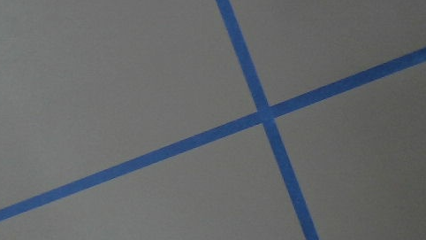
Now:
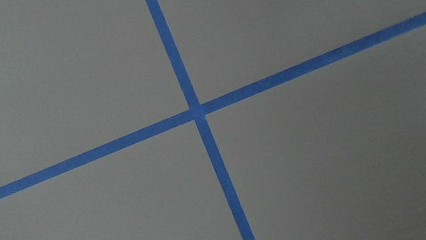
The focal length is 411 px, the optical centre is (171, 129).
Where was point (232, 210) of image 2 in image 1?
[301, 222]
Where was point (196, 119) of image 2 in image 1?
[264, 122]
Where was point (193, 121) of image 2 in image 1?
[261, 125]
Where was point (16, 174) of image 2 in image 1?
[69, 176]
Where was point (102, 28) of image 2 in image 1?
[163, 22]
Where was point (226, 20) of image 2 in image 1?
[301, 14]
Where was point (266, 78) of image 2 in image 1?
[345, 78]
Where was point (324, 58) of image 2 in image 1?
[413, 56]
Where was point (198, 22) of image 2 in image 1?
[269, 16]
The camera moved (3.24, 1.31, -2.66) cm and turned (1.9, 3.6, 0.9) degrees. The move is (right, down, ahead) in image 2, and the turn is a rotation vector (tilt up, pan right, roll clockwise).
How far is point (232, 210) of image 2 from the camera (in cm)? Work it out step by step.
Match in image 1: (301, 222)
Lens distortion: small
With the camera's turn undone = (301, 222) rotated by (-1.9, -3.6, -0.9) degrees = (276, 233)
Parallax in x = 276 − 232 = 44 px
Pixels from centre = 276 − 171 = 105 px
Depth = (focal length × move right − pixels from centre × move ahead) ÷ parallax = (411 × 3.24 − 105 × (-2.66)) ÷ 44 = (1331.64 − (-279.3)) ÷ 44 = 1610.94 ÷ 44 = 36.6 cm
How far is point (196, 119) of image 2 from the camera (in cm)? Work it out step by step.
Match in image 1: (264, 122)
Lens distortion: small
With the camera's turn undone = (264, 122) rotated by (-1.9, -3.6, -0.9) degrees = (237, 134)
Parallax in x = 237 − 196 = 41 px
Pixels from centre = 237 − 171 = 66 px
Depth = (focal length × move right − pixels from centre × move ahead) ÷ parallax = (411 × 3.24 − 66 × (-2.66)) ÷ 41 = (1331.64 − (-175.56)) ÷ 41 = 1507.2 ÷ 41 = 36.8 cm
